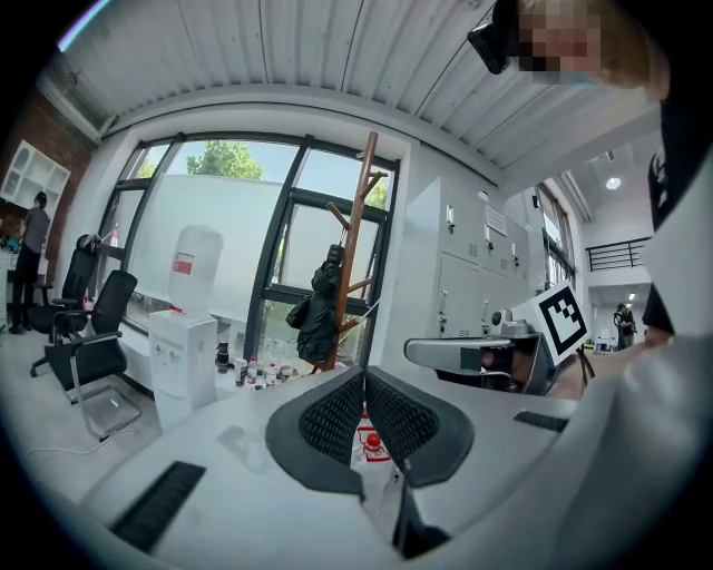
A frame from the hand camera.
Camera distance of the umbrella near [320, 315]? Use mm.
about 375 mm

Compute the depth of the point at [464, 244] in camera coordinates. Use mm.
about 759 mm

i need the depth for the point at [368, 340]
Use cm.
about 130.3 cm

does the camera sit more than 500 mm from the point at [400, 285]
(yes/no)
yes

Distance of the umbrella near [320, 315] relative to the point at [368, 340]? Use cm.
about 101.4 cm

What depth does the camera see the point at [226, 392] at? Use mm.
about 814 mm

